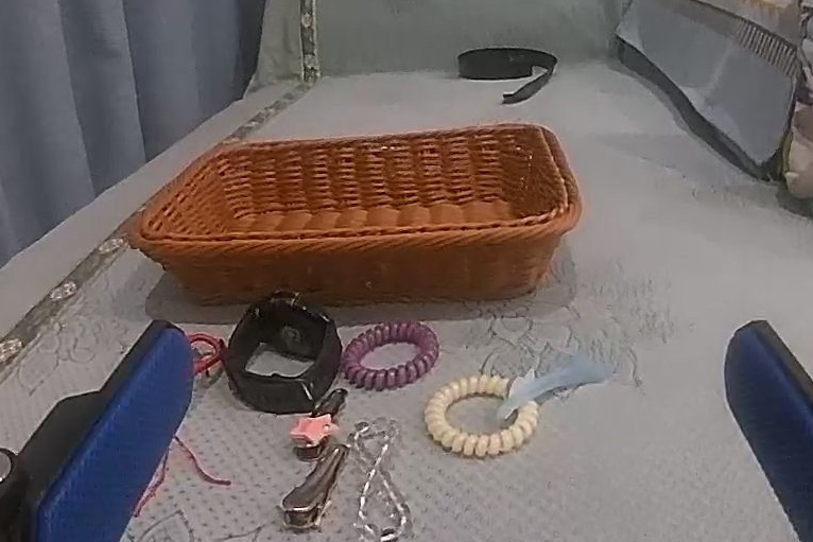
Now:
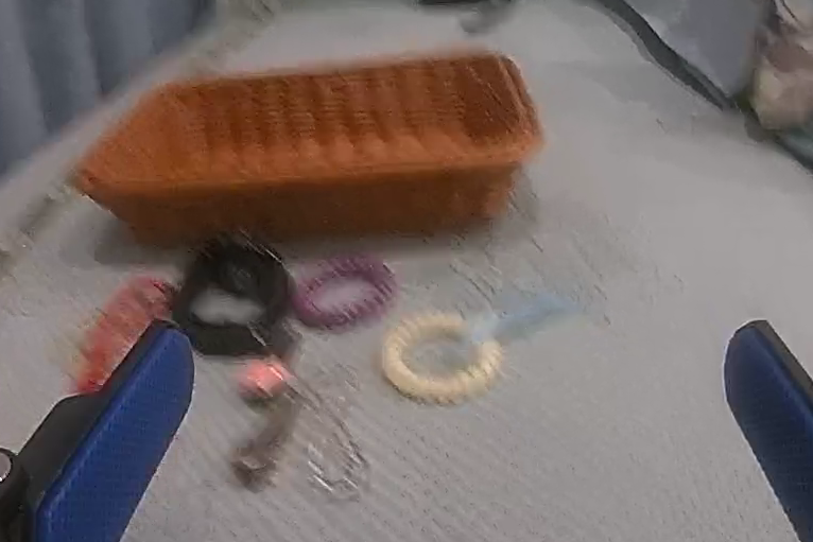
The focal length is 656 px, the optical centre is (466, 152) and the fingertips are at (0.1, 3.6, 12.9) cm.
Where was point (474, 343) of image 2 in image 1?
[512, 402]
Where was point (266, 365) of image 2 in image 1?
[314, 419]
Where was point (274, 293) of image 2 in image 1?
[322, 351]
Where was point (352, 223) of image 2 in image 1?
[398, 288]
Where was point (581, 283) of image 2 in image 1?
[614, 347]
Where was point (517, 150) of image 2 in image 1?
[555, 217]
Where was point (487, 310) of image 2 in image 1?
[525, 371]
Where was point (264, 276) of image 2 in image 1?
[313, 335]
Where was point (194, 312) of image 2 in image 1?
[245, 367]
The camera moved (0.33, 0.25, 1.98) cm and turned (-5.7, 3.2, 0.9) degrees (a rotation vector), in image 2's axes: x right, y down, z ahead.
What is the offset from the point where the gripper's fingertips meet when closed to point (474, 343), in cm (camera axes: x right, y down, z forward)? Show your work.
Same point in image 1: (512, 402)
Lens distortion: too large to triangulate
Estimated depth ≈ 30.3 cm
Right of the camera ≈ 0.4 cm
Down from the camera ≈ 9.1 cm
From the fingertips = (right, down, depth) − fingertips = (0.4, 9.1, 30.3) − (0.1, 3.6, 12.9) = (0.3, 5.5, 17.4) cm
Would the fingertips close on that exact spot? no
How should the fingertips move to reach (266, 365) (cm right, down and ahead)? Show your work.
Same point in image 1: (314, 419)
Lens distortion: too large to triangulate
Estimated depth ≈ 27.8 cm
Right of the camera ≈ -9.1 cm
Down from the camera ≈ 9.7 cm
From the fingertips = (right, down, depth) − fingertips = (-9.1, 9.7, 27.8) − (0.1, 3.6, 12.9) = (-9.2, 6.1, 14.9) cm
Would the fingertips close on that exact spot? no
